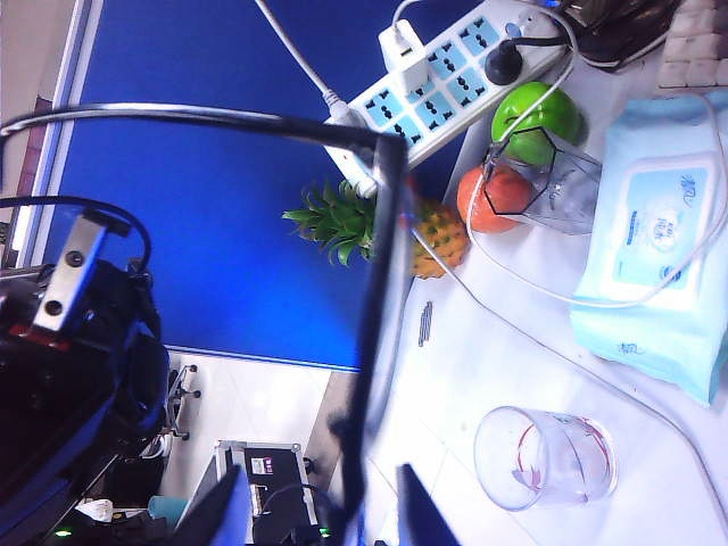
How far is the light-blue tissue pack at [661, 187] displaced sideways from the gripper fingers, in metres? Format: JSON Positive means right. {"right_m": 0.225}
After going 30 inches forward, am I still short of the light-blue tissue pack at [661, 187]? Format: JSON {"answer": false}
